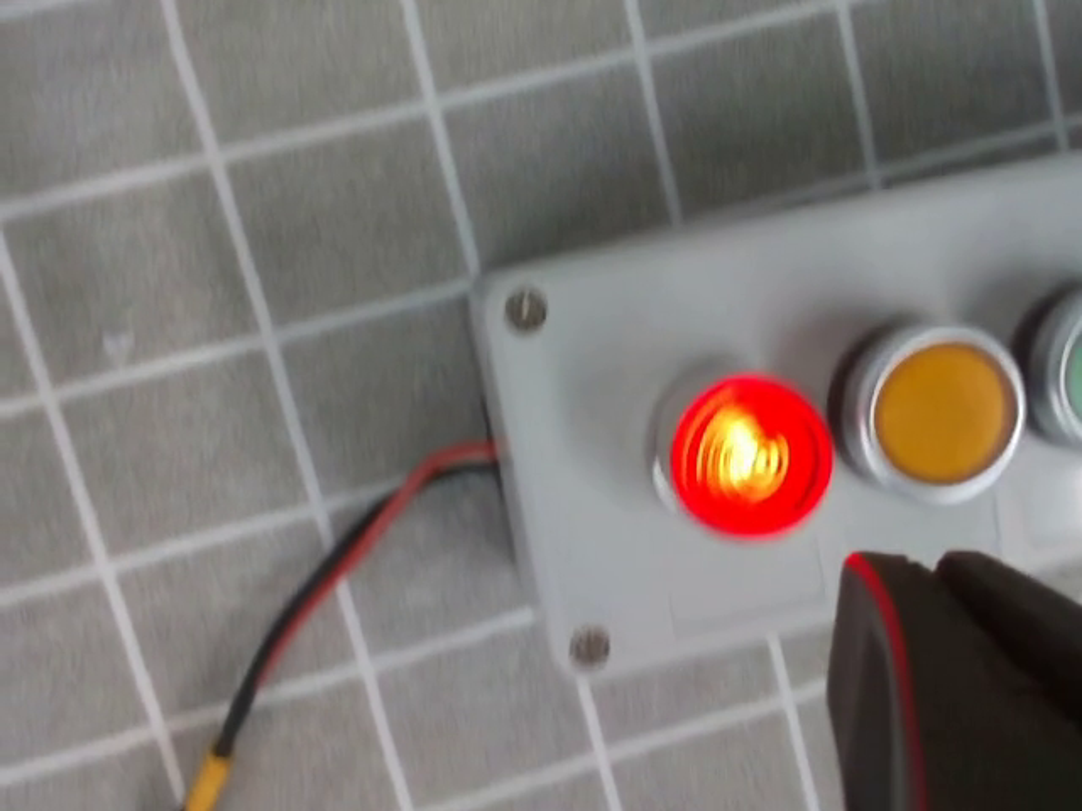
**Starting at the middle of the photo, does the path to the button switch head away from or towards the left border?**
away from

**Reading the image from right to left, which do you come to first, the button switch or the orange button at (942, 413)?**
the orange button

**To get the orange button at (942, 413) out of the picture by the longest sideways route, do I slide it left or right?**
left

